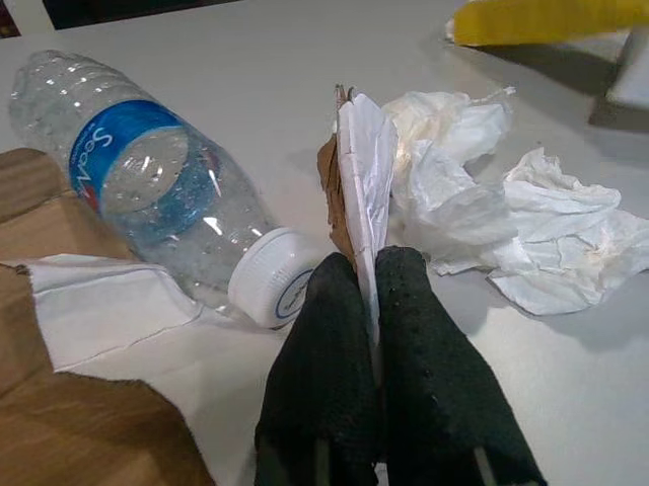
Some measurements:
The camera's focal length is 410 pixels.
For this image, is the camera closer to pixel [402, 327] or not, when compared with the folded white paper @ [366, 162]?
Yes

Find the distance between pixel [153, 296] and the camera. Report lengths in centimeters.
13.0

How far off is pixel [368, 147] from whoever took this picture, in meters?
0.096

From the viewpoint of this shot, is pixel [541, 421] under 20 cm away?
Yes

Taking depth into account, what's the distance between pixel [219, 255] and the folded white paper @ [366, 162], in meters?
0.066

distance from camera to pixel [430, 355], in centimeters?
6.2

